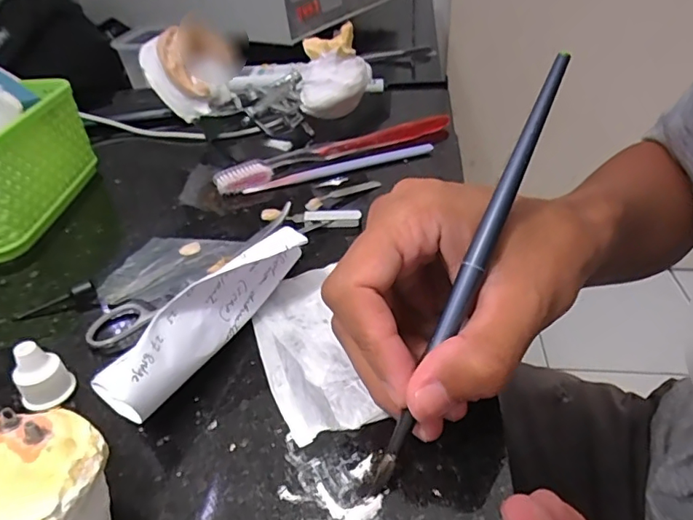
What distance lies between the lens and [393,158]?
371 millimetres

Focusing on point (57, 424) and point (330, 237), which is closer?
point (57, 424)

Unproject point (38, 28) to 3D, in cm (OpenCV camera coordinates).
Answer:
(-32.8, -24.6, 55.0)

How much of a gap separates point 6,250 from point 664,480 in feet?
1.457

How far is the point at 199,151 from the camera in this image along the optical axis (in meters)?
0.423

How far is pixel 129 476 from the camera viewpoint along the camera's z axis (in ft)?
0.601

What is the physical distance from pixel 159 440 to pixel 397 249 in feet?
0.375

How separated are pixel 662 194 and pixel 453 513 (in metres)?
0.252

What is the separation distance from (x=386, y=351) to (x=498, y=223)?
6.0 centimetres

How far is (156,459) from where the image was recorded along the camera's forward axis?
0.188 meters

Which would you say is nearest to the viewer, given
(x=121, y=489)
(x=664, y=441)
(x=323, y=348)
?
(x=121, y=489)

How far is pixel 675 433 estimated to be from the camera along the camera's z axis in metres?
0.382

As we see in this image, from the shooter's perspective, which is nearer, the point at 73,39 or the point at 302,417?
the point at 302,417

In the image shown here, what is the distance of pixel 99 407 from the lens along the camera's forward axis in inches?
8.26

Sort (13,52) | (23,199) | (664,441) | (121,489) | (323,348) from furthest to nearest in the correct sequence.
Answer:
(13,52)
(664,441)
(23,199)
(323,348)
(121,489)

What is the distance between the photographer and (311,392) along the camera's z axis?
0.682 feet

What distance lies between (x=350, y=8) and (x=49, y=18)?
0.371 meters

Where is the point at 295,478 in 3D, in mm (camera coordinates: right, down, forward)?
(-18, 76, 180)

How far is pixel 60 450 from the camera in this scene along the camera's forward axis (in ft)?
0.483

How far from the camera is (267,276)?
0.797 ft

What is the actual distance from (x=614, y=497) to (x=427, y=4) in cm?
88.4

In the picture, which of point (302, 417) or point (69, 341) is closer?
point (302, 417)

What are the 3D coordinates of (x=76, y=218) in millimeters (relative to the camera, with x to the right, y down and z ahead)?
(-173, -27, 331)
